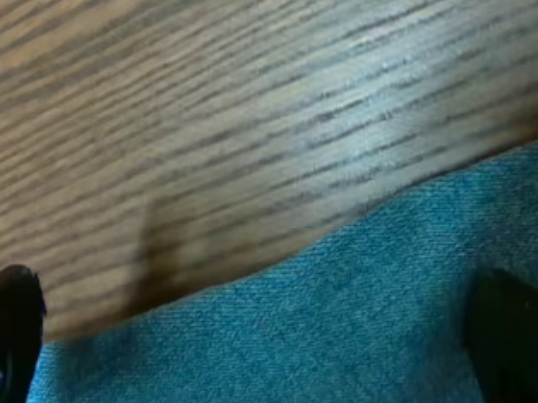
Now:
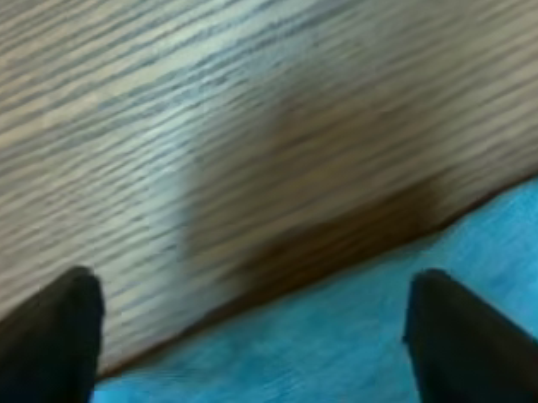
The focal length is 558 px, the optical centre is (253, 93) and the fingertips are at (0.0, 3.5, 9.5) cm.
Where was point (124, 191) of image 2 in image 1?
[11, 187]
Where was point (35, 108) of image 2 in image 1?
out of view
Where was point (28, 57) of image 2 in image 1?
out of view
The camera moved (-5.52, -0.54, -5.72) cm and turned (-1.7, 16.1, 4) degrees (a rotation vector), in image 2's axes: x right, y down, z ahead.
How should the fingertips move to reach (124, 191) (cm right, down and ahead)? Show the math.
In image 1: (11, 187)
Lens distortion: small
Corrected for the turn = (11, 187) rotated by (1.7, -16.1, -4) degrees = (-197, 212)
Shift in x = -197 − 124 = -321 px
Pixels from centre = -197 − 253 = -450 px
Depth = (focal length × move right − pixels from centre × move ahead) / shift = (558 × (-5.52) − (-450) × (-5.72)) / (-321) = (-3080.16 − 2574) / (-321) = -5654.16 / (-321) = 17.6 cm
Right of the camera = (x − centre x) × depth / focal length = (124 − 253) × 17.6 / 558 = -4.1 cm
Down from the camera = (y − centre y) × depth / focal length = (191 − 93) × 17.6 / 558 = 3.1 cm
Offset = (right, down, depth) − fingertips = (-4.1, 3.1, 17.6) − (0.0, 3.5, 9.5) = (-4.1, -0.4, 8.1) cm
Is that point where the fingertips would close? no
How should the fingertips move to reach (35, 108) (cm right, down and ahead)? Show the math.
In image 1: out of view, so can't triangulate
Depth ≈ 17.8 cm
Right of the camera = (x − centre x) × depth / focal length = (35 − 253) × 17.8 / 558 = -7.0 cm
Down from the camera = (y − centre y) × depth / focal length = (108 − 93) × 17.8 / 558 = 0.5 cm
Offset = (right, down, depth) − fingertips = (-7.0, 0.5, 17.8) − (0.0, 3.5, 9.5) = (-7.0, -3.0, 8.3) cm
Is that point where the fingertips would close? no
